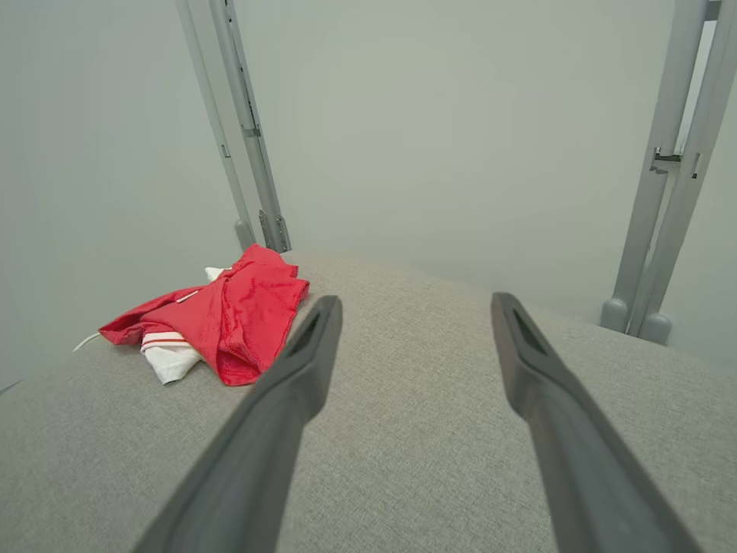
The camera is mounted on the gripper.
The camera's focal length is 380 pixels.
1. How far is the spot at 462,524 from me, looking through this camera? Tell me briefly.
The spot at 462,524 appears at a camera distance of 229 mm.
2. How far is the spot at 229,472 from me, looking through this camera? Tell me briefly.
The spot at 229,472 appears at a camera distance of 62 mm.
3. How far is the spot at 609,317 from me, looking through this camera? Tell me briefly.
The spot at 609,317 appears at a camera distance of 628 mm.
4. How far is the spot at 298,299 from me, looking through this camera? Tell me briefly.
The spot at 298,299 appears at a camera distance of 471 mm.
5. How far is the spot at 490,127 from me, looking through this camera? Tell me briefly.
The spot at 490,127 appears at a camera distance of 650 mm.
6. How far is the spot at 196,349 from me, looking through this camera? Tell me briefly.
The spot at 196,349 appears at a camera distance of 386 mm.
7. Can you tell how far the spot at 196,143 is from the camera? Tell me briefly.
The range from the camera to the spot at 196,143 is 1023 mm.
